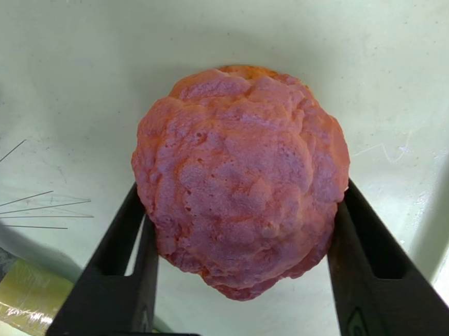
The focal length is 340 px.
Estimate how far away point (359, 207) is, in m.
0.103
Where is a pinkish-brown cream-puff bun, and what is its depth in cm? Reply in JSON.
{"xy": [240, 174], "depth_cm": 8.9}
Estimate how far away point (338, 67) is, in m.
0.116
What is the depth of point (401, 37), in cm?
11.0
